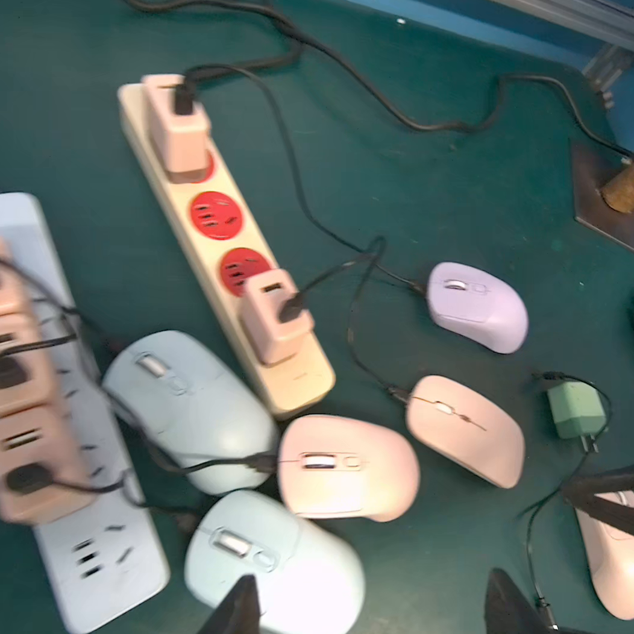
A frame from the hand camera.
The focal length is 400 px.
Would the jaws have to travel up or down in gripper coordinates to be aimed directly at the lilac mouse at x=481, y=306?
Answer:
Down.
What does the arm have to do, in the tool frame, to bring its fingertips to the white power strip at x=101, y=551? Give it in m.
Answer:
Left by 0.134 m, down by 0.086 m, forward by 0.074 m.
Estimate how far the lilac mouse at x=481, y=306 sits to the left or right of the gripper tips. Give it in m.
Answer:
Right by 0.093 m.
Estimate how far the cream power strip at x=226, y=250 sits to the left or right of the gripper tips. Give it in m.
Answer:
Left by 0.098 m.
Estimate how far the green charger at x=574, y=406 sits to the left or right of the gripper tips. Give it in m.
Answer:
Right by 0.179 m.
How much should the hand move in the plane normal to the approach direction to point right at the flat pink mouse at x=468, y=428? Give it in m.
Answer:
Right by 0.073 m, down by 0.103 m.
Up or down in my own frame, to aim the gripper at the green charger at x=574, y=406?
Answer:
Down.
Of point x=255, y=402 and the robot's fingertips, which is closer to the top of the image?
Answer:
Point x=255, y=402.
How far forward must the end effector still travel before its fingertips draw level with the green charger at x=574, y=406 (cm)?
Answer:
23.5 cm.
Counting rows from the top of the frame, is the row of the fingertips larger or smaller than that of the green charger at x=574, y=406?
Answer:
Larger.
